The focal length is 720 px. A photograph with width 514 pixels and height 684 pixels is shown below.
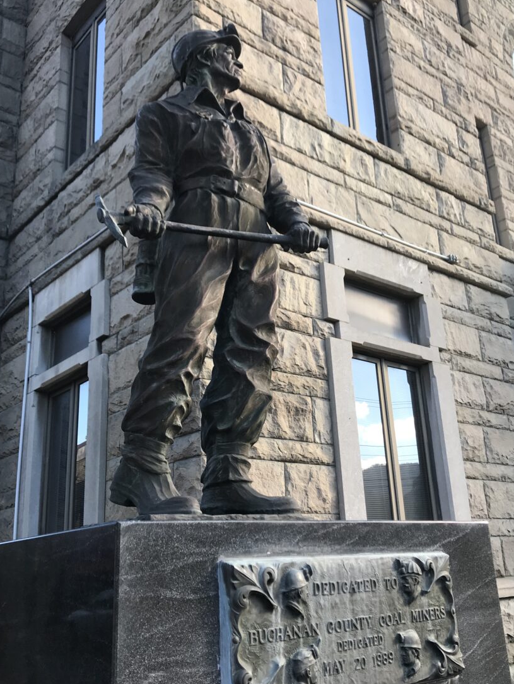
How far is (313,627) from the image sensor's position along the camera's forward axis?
121 inches

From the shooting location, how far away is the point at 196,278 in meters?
3.43

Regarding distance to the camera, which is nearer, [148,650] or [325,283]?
[148,650]

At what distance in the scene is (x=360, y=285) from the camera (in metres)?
6.84

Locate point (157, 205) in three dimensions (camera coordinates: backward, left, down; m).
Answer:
(-3.37, 0.46, -0.64)

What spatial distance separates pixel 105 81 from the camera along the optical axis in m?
7.27

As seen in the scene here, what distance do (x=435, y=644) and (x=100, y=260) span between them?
443 centimetres

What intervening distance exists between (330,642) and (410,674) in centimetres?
54

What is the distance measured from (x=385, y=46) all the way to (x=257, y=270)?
5.59 metres

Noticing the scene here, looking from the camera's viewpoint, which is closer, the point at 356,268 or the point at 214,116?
the point at 214,116

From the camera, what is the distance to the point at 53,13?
8.90m

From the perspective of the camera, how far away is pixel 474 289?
8097 millimetres

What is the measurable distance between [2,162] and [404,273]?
5.23 m

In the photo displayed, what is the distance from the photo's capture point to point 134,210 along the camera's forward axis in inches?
121

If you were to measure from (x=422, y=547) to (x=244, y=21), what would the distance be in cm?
482

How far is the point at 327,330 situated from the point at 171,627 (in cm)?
371

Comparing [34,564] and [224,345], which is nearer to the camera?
[34,564]

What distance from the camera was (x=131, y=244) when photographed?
6105 mm

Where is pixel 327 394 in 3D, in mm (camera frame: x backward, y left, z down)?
(-5890, -577, 429)

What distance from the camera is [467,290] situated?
8.00m

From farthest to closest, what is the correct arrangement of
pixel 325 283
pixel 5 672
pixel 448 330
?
pixel 448 330 → pixel 325 283 → pixel 5 672

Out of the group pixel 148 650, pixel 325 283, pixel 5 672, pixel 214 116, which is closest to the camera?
pixel 148 650

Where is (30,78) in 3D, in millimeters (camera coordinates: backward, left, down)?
(-9168, 2887, -3366)
